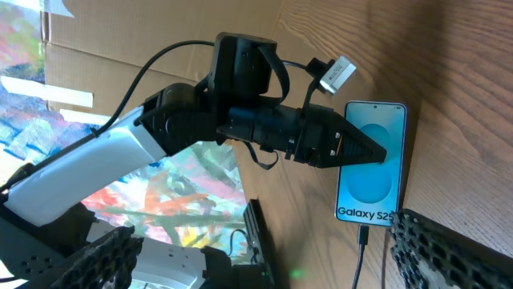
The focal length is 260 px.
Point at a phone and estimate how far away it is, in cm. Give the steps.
Position in the image: (369, 181)
Edges: (365, 223), (377, 101)
Span in the image = sqrt((377 - 365)^2 + (223 - 101)^2) = 123 px
Real span: about 14.0 cm
Depth = focal length * real span / span in the image = 260 * 14.0 / 123 = 29.6 cm
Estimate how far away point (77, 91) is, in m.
0.789
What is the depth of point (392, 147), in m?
0.293
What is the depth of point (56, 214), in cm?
29.3
